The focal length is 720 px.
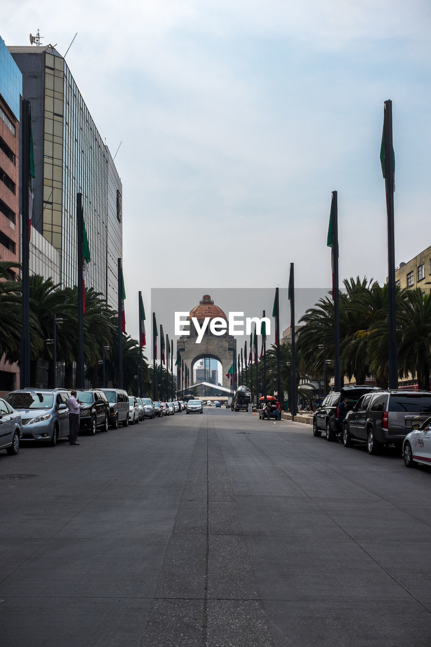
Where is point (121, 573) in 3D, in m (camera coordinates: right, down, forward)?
(-0.83, 2.20, 6.38)

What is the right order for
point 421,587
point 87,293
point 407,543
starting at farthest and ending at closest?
point 87,293 > point 407,543 > point 421,587

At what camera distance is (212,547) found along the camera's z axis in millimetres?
7516

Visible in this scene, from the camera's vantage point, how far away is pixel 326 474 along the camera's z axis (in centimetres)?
1467

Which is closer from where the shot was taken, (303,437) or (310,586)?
(310,586)

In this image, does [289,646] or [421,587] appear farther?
[421,587]

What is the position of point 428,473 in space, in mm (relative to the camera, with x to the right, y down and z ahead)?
(4502, 3163, 15273)

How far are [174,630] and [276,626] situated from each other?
699 millimetres

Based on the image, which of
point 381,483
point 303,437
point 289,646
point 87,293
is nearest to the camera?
point 289,646

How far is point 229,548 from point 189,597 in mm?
1902

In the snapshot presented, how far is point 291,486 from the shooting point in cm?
1262

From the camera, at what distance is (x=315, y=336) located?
45.8 meters

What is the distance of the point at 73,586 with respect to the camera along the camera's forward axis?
5.96 metres

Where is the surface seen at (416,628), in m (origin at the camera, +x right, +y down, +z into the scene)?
(1.37, 2.08, 4.95)

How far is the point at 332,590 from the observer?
5.87m

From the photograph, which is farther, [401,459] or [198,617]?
[401,459]

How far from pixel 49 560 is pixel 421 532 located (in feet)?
14.1

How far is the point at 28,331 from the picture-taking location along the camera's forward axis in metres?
28.6

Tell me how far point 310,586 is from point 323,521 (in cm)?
316

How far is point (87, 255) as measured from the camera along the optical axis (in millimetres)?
39656

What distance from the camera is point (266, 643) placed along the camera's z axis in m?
4.62

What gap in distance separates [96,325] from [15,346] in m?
14.6

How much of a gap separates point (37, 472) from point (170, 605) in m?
9.70
